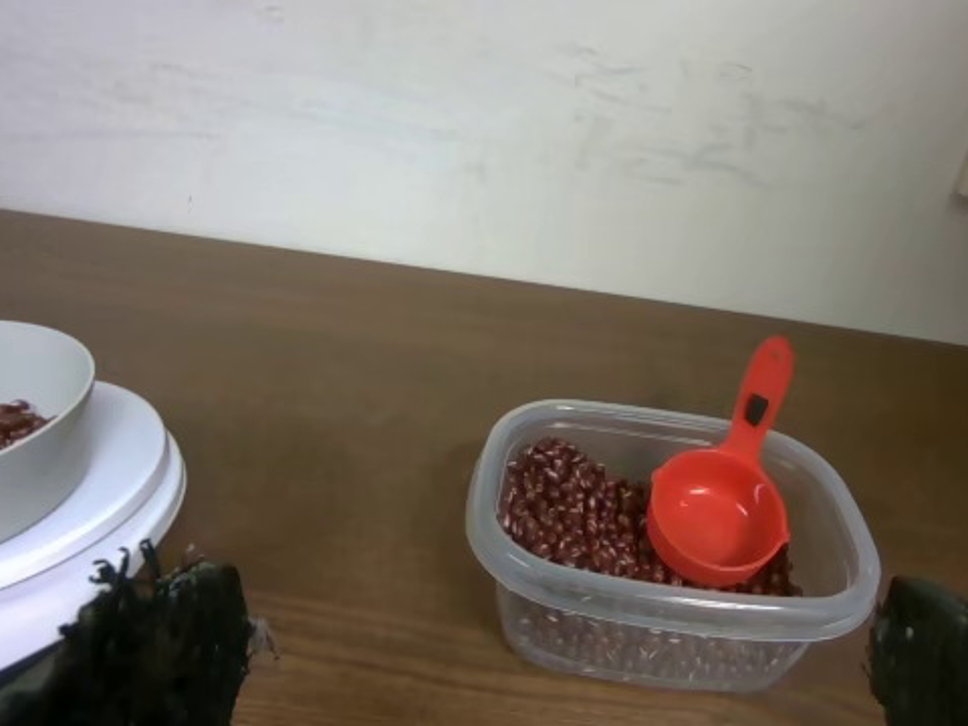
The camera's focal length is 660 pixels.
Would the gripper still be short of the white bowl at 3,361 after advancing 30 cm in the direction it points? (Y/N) N
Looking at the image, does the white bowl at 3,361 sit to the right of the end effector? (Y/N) N
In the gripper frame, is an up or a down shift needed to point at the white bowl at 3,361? down
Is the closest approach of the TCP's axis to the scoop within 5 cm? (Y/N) N
